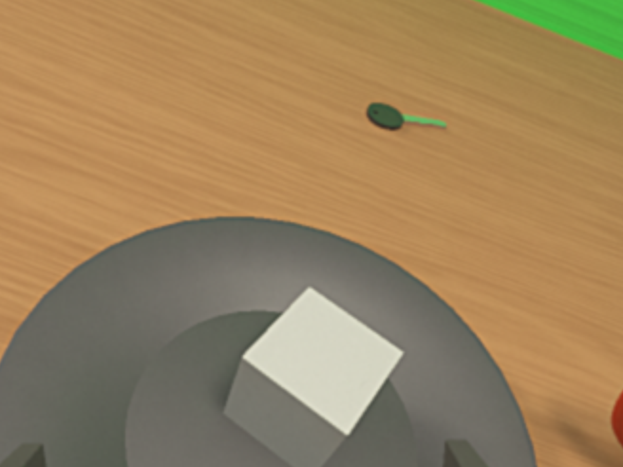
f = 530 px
Prompt: From this vantage point, how far off is the cube at (308, 382)?
(A) 48 millimeters
(B) 161 millimeters
(C) 88 millimeters
(D) 26 millimeters
Response: B

Prompt: In this photo, does the spot at (266, 188) lie less than 180 millimeters from the point the shot was taken from?
(A) No
(B) Yes
Response: A

Prompt: What is the distance between the camera and the key at (396, 118)?
(A) 212 millimeters
(B) 373 millimeters
Response: B

Prompt: Range to the spot at (342, 46)?
(A) 624 millimeters
(B) 432 millimeters
(C) 1303 millimeters
(D) 901 millimeters
Response: B

Prompt: Could you estimate how far the spot at (563, 135) is from the camera?
(A) 765 millimeters
(B) 433 millimeters
(C) 1354 millimeters
Response: B

Prompt: Is the spot at (88, 217) at a shallower depth than the spot at (94, 139)?
(A) No
(B) Yes
Response: B

Prompt: how far between the cube at (308, 382) and the key at (396, 118)
(A) 529 millimeters
(B) 250 millimeters
(C) 769 millimeters
(D) 363 millimeters
Response: B

